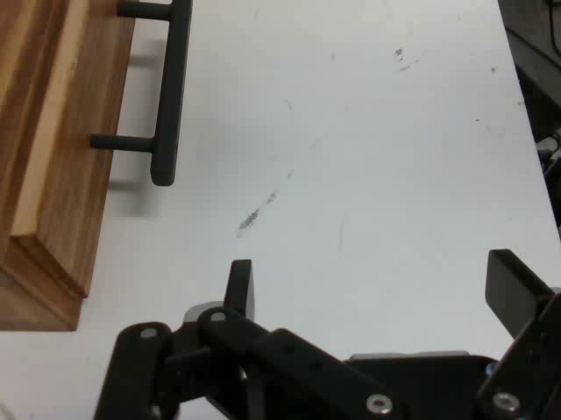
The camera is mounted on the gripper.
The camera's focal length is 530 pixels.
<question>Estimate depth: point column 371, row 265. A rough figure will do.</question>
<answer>About 0.39 m</answer>
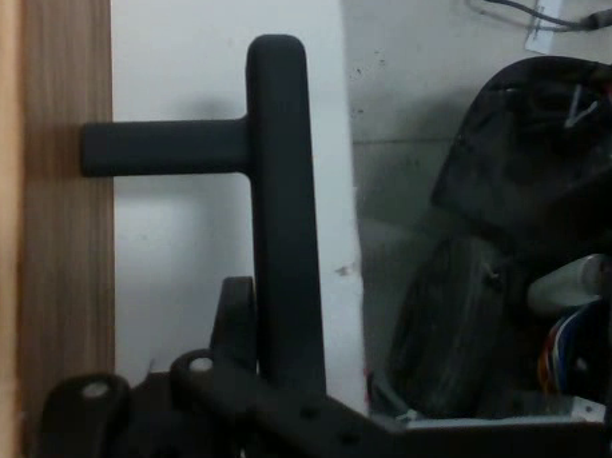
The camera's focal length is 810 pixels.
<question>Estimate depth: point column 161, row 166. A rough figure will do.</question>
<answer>About 0.18 m</answer>
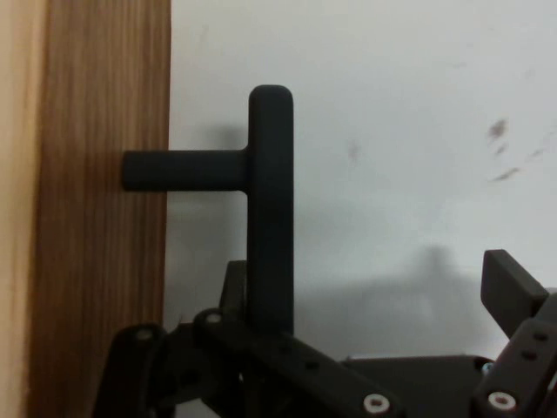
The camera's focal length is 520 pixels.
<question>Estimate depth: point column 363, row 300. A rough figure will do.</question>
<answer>About 0.22 m</answer>
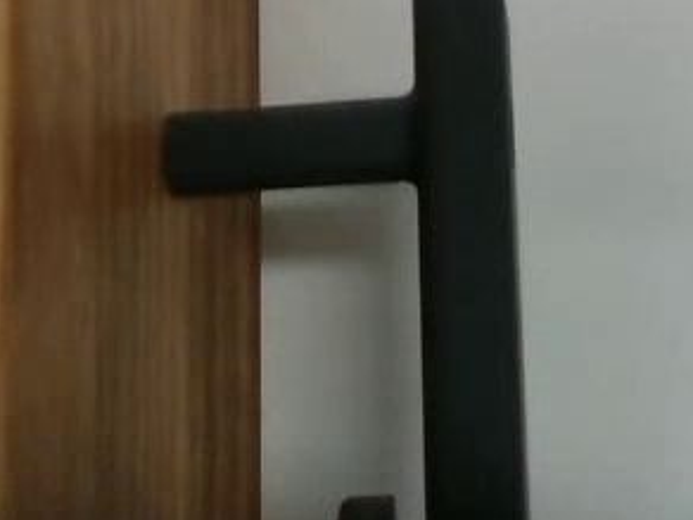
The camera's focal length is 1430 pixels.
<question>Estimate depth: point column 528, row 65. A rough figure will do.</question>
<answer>About 0.29 m</answer>
